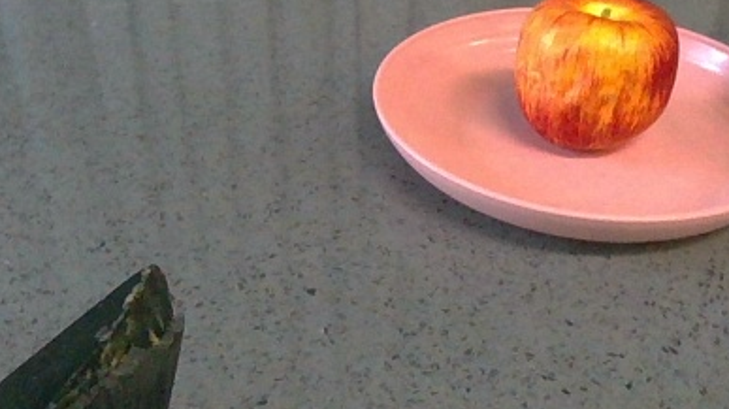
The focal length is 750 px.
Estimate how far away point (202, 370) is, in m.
0.236
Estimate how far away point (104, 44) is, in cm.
45.6
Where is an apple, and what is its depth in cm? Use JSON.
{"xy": [598, 51], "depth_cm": 30.1}
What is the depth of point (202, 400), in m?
0.225
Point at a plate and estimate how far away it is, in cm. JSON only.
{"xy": [728, 146], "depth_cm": 34.2}
